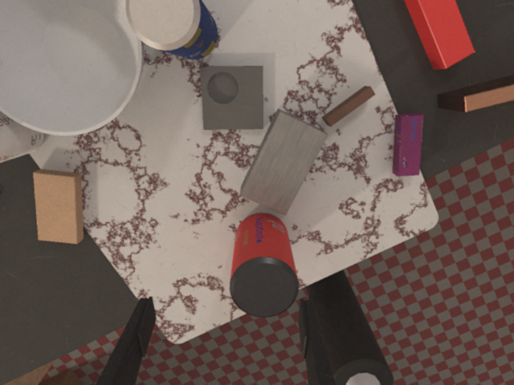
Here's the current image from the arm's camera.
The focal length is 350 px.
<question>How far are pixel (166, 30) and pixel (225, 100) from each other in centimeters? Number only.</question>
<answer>14.5</answer>
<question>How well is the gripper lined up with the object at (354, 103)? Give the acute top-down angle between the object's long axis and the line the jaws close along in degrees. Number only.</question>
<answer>38</answer>
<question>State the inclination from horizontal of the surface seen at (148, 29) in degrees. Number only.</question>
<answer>0</answer>
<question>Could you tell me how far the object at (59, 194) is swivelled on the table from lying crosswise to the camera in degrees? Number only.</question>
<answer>83</answer>
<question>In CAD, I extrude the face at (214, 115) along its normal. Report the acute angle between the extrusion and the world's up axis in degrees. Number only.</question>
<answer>0</answer>
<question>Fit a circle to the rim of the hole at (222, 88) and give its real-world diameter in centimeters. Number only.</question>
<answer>3.4</answer>
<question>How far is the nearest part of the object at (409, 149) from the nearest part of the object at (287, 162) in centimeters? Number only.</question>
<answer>8.3</answer>
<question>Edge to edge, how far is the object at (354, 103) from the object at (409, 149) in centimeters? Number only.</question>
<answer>3.9</answer>
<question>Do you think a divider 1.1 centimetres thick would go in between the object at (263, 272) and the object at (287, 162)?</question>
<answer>yes</answer>
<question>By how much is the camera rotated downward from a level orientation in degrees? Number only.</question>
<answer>72</answer>
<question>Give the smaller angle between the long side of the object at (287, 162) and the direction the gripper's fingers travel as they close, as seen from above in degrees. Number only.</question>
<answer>66</answer>
